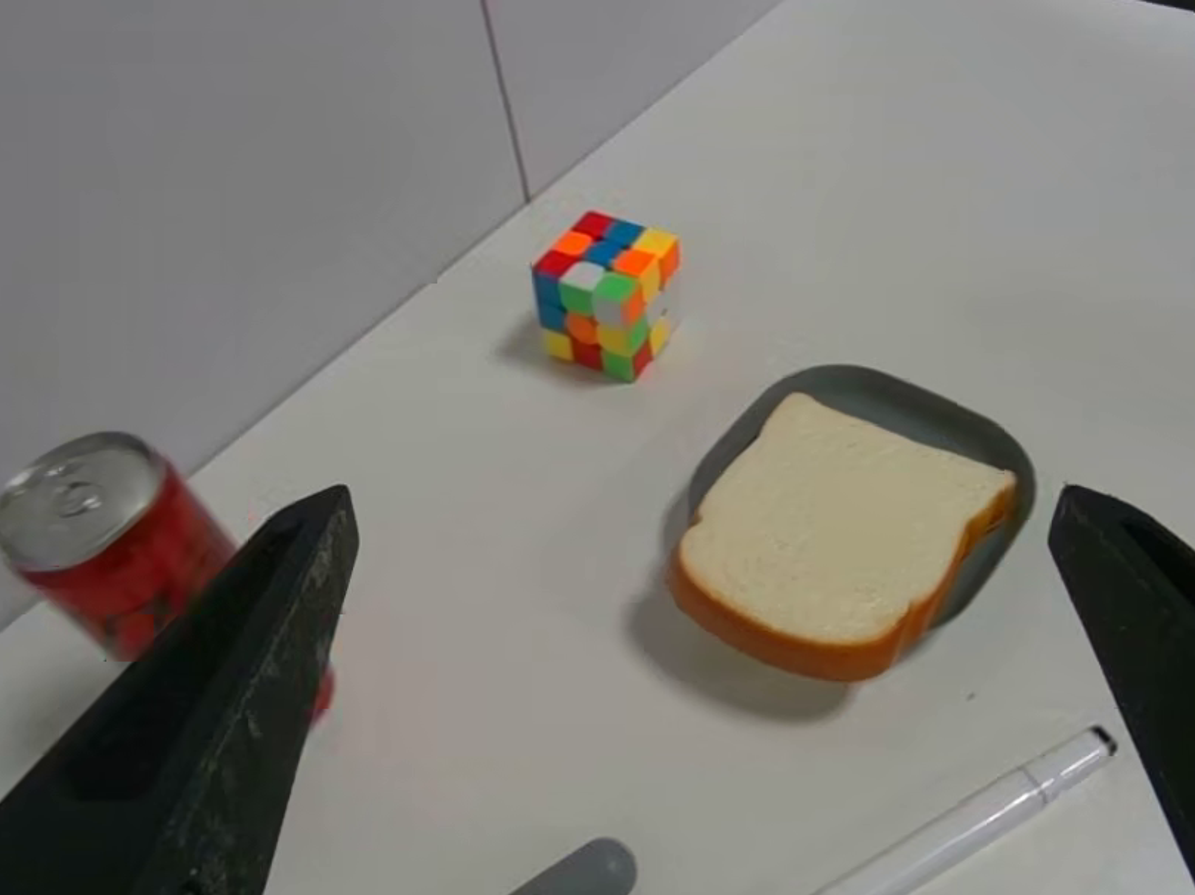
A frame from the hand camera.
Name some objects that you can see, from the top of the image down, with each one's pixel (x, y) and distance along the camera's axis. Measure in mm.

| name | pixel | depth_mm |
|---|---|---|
| rubik's cube | [604, 288] | 455 |
| gray plate | [900, 406] | 435 |
| bread slice | [832, 542] | 372 |

